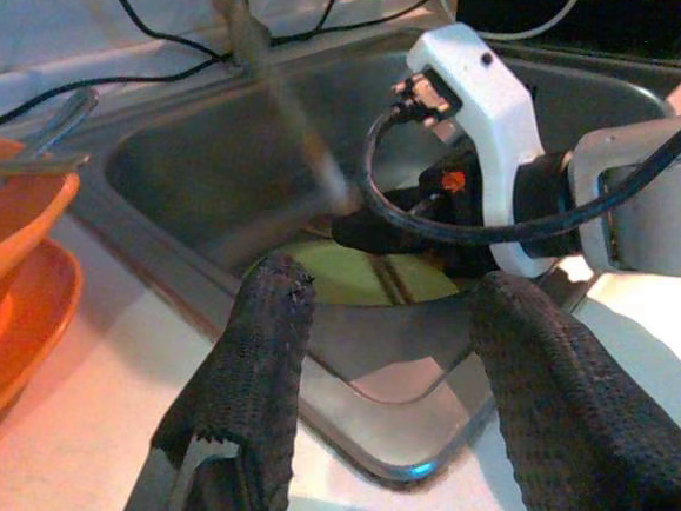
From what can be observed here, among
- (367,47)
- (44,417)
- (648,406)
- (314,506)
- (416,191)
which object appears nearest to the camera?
(648,406)

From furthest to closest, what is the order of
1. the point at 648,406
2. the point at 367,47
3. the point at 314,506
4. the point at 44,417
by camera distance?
the point at 367,47 > the point at 44,417 > the point at 314,506 > the point at 648,406

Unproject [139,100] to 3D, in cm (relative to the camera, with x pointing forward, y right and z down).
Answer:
(46.2, -19.2, -14.7)

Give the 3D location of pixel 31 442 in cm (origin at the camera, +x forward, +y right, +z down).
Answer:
(17.5, -11.4, 6.9)

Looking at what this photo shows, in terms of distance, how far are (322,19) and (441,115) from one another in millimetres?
521

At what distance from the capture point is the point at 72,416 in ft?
0.602

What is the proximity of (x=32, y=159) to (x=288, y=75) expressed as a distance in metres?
0.379

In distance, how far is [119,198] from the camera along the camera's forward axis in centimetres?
32.1

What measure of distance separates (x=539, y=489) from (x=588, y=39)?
25.42 inches

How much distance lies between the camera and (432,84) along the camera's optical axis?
0.195 m

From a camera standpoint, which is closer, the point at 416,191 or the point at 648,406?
the point at 648,406

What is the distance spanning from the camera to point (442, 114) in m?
0.196

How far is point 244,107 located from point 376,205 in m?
0.385

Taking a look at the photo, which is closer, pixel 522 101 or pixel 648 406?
pixel 648 406

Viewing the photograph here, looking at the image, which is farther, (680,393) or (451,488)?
(680,393)

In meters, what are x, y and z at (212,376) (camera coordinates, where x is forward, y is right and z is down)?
(0.068, -0.018, 0.017)

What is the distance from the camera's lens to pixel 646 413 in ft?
0.196

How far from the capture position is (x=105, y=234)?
283 millimetres

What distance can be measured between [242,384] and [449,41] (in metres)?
0.184

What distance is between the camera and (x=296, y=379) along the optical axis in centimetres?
8.4

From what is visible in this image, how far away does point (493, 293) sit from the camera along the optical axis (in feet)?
0.307

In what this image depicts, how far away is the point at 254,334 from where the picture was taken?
0.075 m

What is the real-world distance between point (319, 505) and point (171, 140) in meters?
0.382
